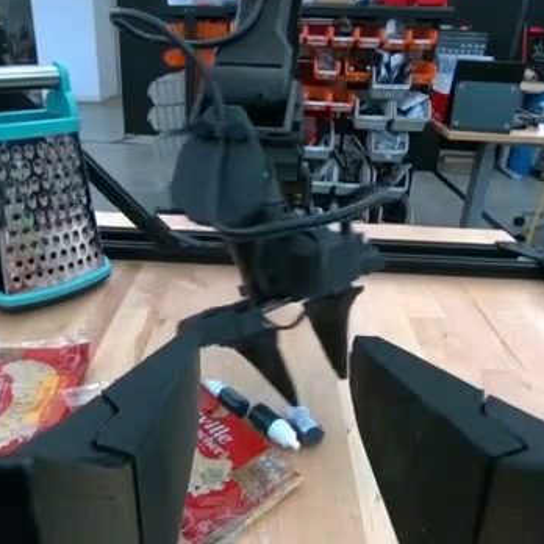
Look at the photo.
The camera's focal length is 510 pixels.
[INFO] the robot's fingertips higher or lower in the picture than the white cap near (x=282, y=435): higher
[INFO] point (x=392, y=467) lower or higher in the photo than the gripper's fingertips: lower
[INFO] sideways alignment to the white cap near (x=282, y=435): 3.4 centimetres to the right
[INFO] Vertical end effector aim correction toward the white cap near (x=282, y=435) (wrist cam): down
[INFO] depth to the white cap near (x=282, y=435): 38.7 centimetres
